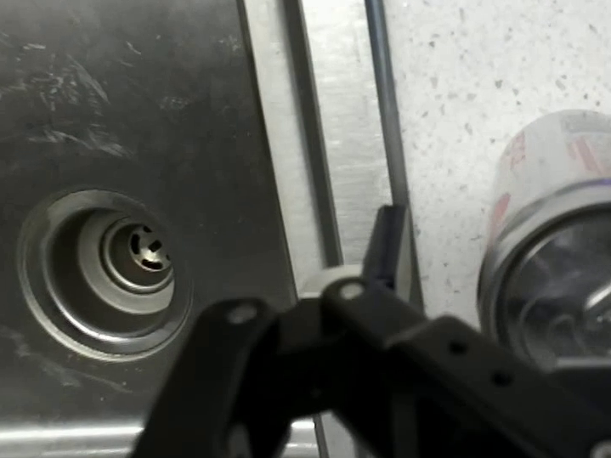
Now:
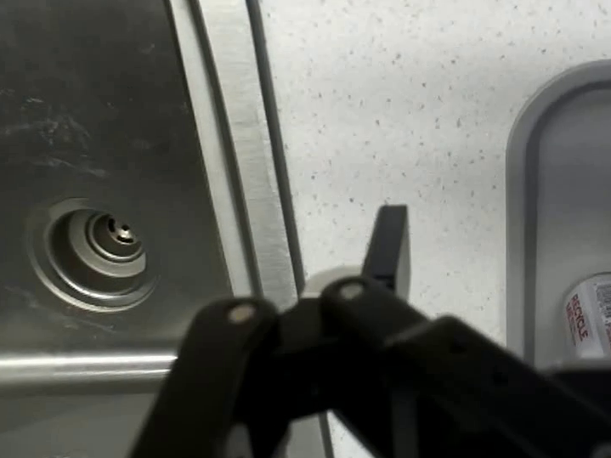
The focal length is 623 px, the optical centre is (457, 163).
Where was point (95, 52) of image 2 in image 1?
out of view
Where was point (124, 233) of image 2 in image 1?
[151, 255]
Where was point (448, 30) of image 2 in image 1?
out of view
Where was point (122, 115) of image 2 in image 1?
[148, 60]
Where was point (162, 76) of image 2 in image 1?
out of view
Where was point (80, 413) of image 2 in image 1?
out of view
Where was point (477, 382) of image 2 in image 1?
on the gripper
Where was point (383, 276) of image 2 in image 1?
on the gripper
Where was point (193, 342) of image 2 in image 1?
on the gripper
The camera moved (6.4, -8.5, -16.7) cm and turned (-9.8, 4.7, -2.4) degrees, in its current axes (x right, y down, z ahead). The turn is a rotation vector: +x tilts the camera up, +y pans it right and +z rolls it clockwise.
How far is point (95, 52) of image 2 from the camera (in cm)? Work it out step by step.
Same point in image 1: out of view, so can't triangulate
Depth by eye: about 46.6 cm
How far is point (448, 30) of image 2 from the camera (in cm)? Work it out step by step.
Same point in image 1: out of view, so can't triangulate
Depth by eye: about 35.4 cm
